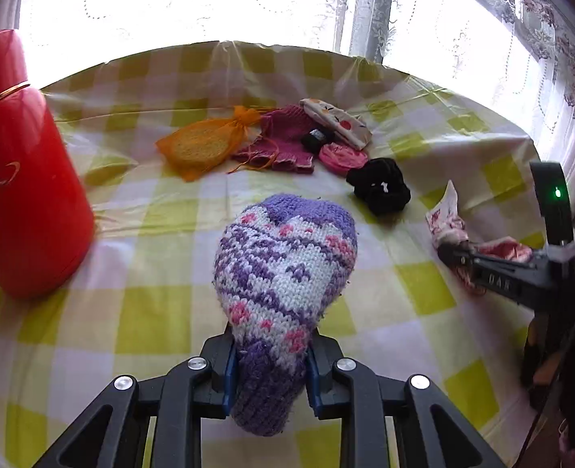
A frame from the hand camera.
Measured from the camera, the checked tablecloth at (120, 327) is 14 centimeters away.
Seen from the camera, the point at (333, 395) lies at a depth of 7 centimeters.
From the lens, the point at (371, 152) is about 35 centimeters away.
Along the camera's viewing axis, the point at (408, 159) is 31 centimeters out.
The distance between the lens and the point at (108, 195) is 24 centimeters.
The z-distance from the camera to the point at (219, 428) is 10 centimeters.
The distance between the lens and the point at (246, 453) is 9 centimeters.
